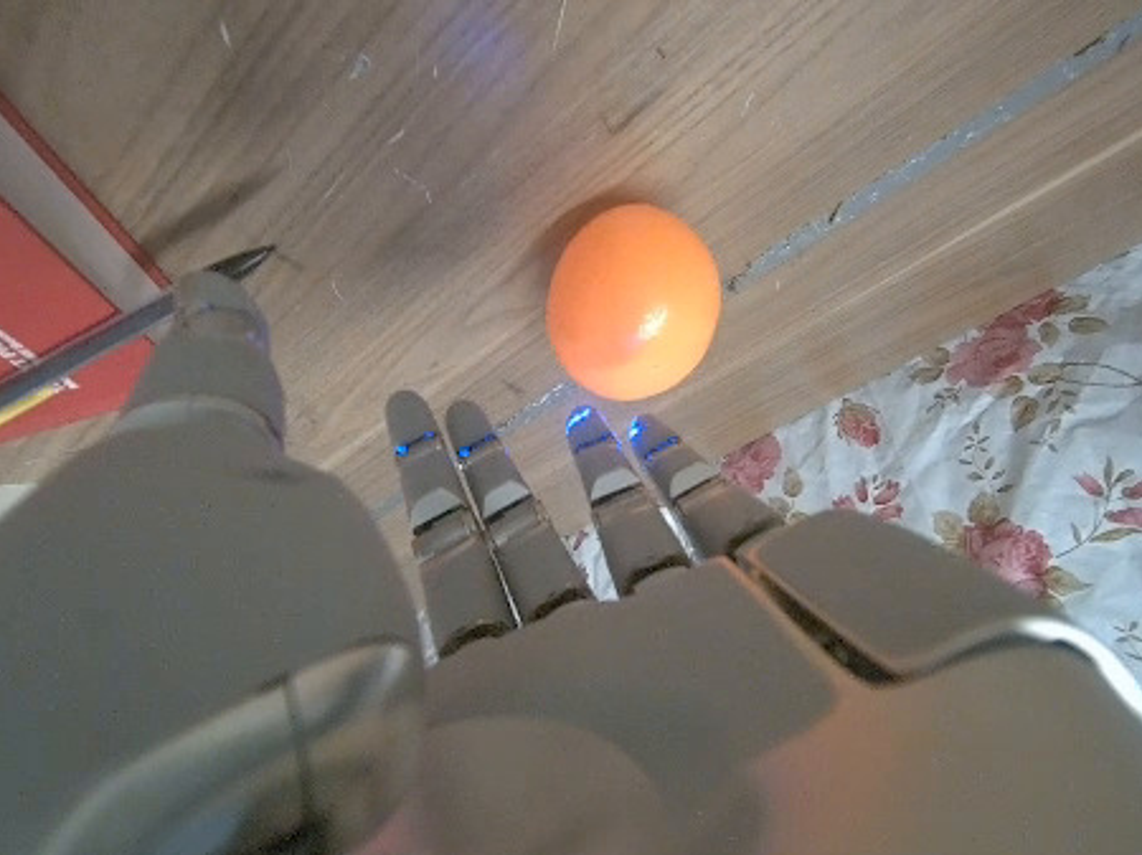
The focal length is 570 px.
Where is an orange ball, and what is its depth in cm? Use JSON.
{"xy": [635, 295], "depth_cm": 22.0}
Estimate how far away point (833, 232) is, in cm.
31.1
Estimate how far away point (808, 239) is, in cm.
31.0
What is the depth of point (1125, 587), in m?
0.384
